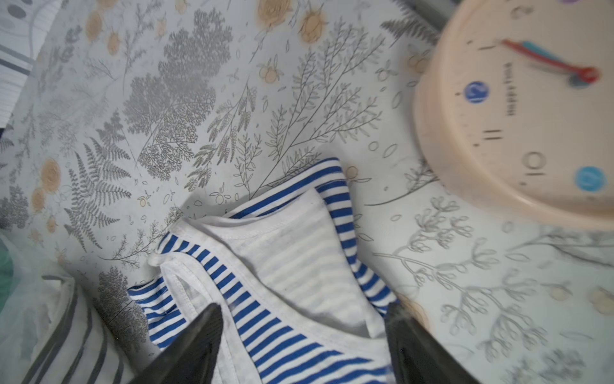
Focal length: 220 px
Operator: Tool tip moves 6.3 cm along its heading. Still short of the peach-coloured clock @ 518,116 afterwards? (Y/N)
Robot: N
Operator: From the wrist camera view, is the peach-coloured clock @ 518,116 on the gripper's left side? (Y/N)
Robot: N
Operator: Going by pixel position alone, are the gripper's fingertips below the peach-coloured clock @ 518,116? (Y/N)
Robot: Y
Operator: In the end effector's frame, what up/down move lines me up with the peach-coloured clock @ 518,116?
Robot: up 7.3 cm
